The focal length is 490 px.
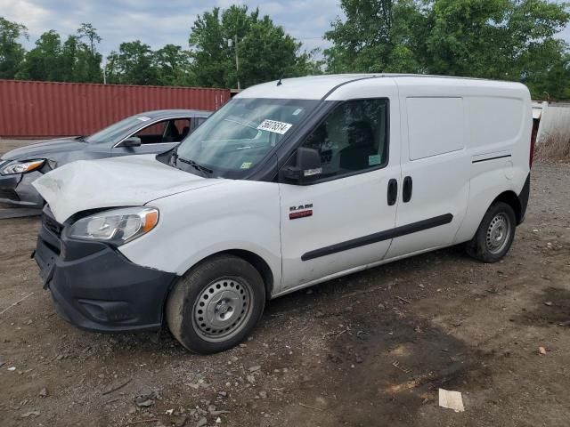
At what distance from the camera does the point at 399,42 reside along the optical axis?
25141mm

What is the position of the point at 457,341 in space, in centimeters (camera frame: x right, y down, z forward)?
(129, 95, 366)

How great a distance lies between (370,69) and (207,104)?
33.2 ft

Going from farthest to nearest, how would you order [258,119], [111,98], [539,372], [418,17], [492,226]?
[418,17] → [111,98] → [492,226] → [258,119] → [539,372]

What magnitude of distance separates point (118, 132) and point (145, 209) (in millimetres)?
4588

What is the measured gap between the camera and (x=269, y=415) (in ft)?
9.12

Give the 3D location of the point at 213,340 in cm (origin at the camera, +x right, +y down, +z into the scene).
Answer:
(-49, 86, 334)

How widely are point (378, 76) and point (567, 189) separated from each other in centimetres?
780

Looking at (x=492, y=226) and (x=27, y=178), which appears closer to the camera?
(x=492, y=226)

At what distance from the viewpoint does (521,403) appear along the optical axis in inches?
115

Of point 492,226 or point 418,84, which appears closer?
point 418,84

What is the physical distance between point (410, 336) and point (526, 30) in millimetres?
26673

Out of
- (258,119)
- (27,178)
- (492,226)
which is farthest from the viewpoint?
(27,178)

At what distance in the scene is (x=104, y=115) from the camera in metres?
18.0

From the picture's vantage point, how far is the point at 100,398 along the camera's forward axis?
291 centimetres

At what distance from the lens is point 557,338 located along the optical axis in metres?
3.75

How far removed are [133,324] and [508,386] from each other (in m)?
2.38

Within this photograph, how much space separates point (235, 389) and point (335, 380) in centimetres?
64

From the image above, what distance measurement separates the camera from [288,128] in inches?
141

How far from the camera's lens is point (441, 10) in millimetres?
24062

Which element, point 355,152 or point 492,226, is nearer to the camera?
point 355,152

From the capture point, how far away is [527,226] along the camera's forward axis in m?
6.97

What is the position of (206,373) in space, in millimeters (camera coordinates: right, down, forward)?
(-507, 1029, 3160)
